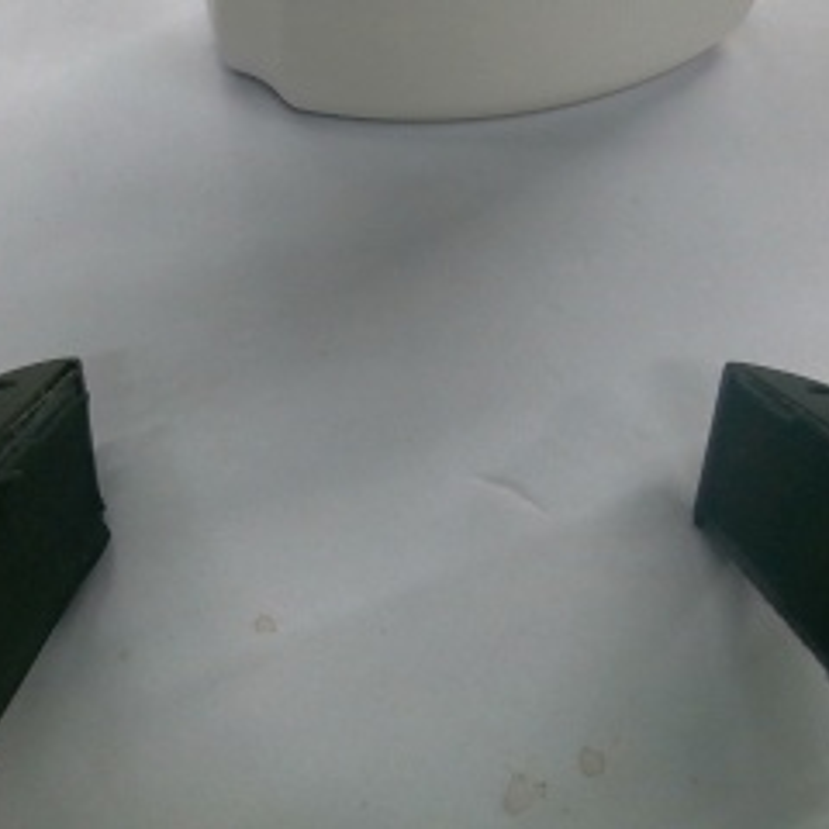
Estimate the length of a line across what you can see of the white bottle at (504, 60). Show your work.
True size ≈ 8.6 cm
Opposite edges: (222, 60), (689, 60)
Size in the image = 689 − 222 = 467 px
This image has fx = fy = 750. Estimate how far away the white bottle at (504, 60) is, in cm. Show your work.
Distance from the camera = focal length × true size ÷ size in the image = 750 × 8.6 ÷ 467 = 13.8 cm
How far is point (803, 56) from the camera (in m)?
0.144
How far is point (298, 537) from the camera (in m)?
0.102
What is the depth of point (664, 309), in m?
0.119
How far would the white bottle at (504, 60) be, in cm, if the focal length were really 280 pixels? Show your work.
Distance from the camera = focal length × true size ÷ size in the image = 280 × 8.6 ÷ 467 = 5.2 cm
